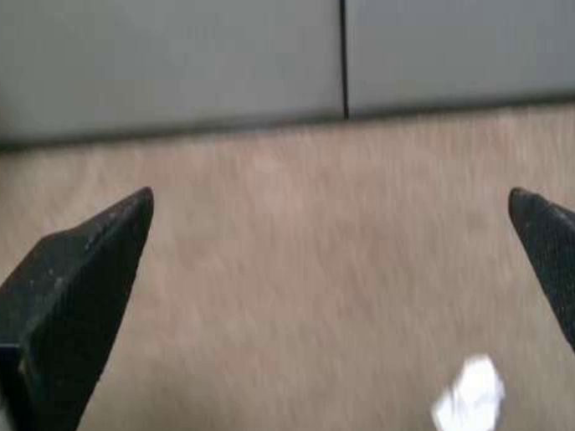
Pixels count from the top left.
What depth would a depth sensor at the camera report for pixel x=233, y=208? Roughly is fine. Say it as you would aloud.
Forty-eight centimetres
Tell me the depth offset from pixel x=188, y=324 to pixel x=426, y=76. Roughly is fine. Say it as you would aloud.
Fifteen centimetres
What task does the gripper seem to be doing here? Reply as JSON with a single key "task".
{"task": "picking up litter from the floor"}
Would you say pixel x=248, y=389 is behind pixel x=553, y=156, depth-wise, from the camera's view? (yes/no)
No
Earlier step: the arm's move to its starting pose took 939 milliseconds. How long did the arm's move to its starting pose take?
939 milliseconds
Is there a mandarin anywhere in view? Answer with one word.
No
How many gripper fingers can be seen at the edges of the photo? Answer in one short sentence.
Two gripper fingers can be seen.
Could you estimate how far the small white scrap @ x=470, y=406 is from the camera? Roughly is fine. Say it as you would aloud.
Thirty-one centimetres
